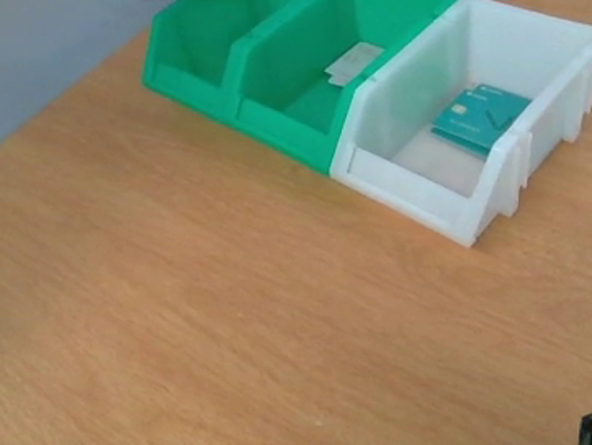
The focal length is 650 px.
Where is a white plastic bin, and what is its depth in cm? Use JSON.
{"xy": [535, 56], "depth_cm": 49.0}
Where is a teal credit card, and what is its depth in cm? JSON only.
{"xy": [473, 121], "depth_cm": 51.0}
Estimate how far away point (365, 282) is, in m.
0.44
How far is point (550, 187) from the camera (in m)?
0.46
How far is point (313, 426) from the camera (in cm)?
38.0
